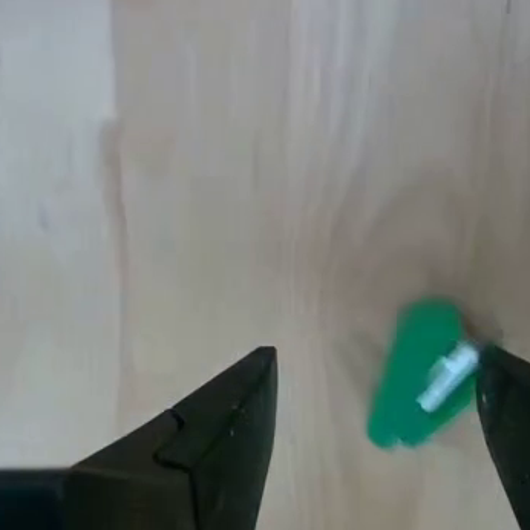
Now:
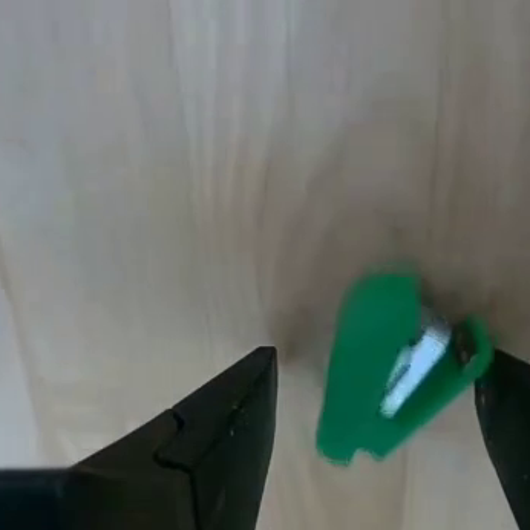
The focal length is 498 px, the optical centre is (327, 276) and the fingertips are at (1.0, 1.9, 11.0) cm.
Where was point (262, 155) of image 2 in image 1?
[338, 207]
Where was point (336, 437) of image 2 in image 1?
[383, 426]
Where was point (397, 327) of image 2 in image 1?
[434, 340]
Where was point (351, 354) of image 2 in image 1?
[397, 361]
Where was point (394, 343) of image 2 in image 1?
[432, 353]
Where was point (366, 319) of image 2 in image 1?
[408, 332]
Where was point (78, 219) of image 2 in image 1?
[192, 241]
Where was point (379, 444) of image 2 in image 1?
[417, 434]
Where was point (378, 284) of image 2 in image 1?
[418, 309]
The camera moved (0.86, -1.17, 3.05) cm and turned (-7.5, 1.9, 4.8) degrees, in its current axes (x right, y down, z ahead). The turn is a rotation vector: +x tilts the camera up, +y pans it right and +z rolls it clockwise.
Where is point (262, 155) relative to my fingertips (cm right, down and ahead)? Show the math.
Same point in image 1: (338, 207)
Lens distortion: small
Corrected for the turn = (338, 207) rotated by (7.5, -1.9, -4.8) degrees = (313, 139)
Shift in x = 313 − 262 = 51 px
Pixels from centre = 313 − 327 = -14 px
Depth = (focal length × move right − pixels from centre × move ahead) ÷ shift = (498 × 0.86 − (-14) × 3.05) ÷ 51 = (428.28 − (-42.7)) ÷ 51 = 470.98 ÷ 51 = 9.2 cm
Right of the camera = (x − centre x) × depth ÷ focal length = (262 − 327) × 9.2 ÷ 498 = -1.2 cm
Down from the camera = (y − centre y) × depth ÷ focal length = (155 − 276) × 9.2 ÷ 498 = -2.2 cm
From the fingertips = (right, down, depth) − fingertips = (-1.2, -2.2, 9.2) − (1.0, 1.9, 11.0) = (-2.2, -4.1, -1.8) cm
Between the fingers? no
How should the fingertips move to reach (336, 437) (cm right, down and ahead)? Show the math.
Same point in image 1: (383, 426)
Lens distortion: small
Corrected for the turn = (383, 426) rotated by (7.5, -1.9, -4.8) degrees = (374, 353)
Shift in y = 353 − 437 = -84 px
Pixels from centre = 353 − 276 = 77 px
Depth = (focal length × move down − pixels from centre × move ahead) ÷ shift = (498 × (-1.17) − 77 × 3.05) ÷ (-84) = (-582.66 − 234.85) ÷ (-84) = -817.51 ÷ (-84) = 9.7 cm
Right of the camera = (x − centre x) × depth ÷ focal length = (336 − 327) × 9.7 ÷ 498 = 0.2 cm
Down from the camera = (y − centre y) × depth ÷ focal length = (437 − 276) × 9.7 ÷ 498 = 3.1 cm
From the fingertips = (right, down, depth) − fingertips = (0.2, 3.1, 9.7) − (1.0, 1.9, 11.0) = (-0.8, 1.2, -1.3) cm
Between the fingers? yes
